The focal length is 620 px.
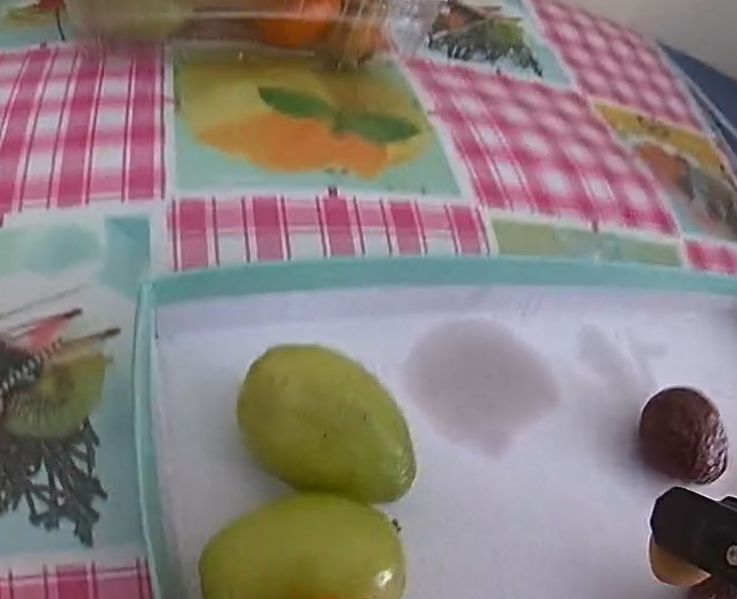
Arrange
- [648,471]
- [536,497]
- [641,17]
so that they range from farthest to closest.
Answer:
[641,17] > [648,471] > [536,497]

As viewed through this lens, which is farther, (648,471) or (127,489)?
(648,471)

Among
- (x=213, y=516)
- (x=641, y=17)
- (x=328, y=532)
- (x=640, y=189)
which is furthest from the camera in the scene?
(x=641, y=17)

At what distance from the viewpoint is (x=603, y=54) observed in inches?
16.41

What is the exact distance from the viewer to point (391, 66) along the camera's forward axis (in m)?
0.317

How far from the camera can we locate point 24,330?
7.14 inches

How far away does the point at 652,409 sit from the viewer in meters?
0.211

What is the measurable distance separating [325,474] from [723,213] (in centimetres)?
31.1

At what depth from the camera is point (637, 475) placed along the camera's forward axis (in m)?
0.214

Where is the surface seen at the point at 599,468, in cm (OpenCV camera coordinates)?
(8.6, 5.8, 21.1)

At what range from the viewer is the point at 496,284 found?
221mm

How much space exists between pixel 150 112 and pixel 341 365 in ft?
0.499

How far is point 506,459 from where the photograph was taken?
201mm

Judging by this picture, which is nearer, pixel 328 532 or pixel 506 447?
pixel 328 532

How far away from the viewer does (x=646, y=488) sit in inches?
8.38

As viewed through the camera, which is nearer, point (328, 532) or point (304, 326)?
point (328, 532)

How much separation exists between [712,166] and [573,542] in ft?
1.032

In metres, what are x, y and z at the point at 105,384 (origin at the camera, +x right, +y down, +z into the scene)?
(-0.082, 0.024, 0.180)

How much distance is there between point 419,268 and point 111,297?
10.2 cm

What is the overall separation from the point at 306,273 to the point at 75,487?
9.5cm

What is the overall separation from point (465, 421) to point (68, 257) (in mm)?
148

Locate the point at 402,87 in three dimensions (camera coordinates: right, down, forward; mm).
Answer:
(18, -109, 302)

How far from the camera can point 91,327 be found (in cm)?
18.8
